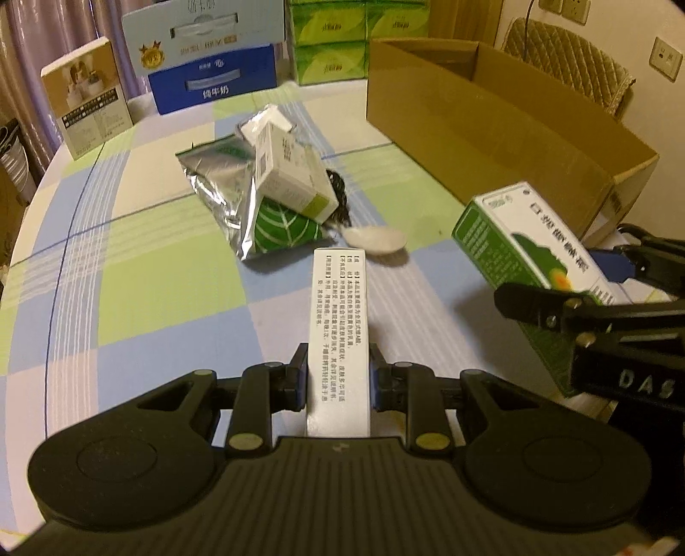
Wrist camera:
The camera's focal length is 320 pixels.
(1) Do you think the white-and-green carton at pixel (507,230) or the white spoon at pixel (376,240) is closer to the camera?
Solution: white-and-green carton
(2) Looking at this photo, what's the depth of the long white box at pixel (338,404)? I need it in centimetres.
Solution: 11.8
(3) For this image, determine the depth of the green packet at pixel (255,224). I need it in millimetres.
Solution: 257
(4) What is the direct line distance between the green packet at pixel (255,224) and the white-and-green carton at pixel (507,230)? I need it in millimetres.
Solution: 193
